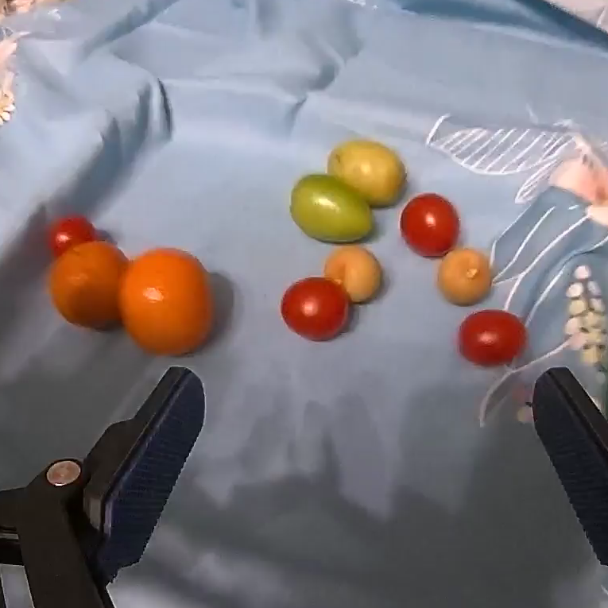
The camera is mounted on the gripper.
Input: Between the blue cloth at pixel (369, 548) and the orange fruit at pixel (166, 297), which is further from where the shot was taken? Tell me briefly.
Output: The orange fruit.
Input: Does the dark red tomato at pixel (316, 304) have a width larger than 50mm?
Output: Nope.
Input: The dark red tomato at pixel (316, 304) is how far from the camera? Tell me briefly.
Output: Maybe 208mm.
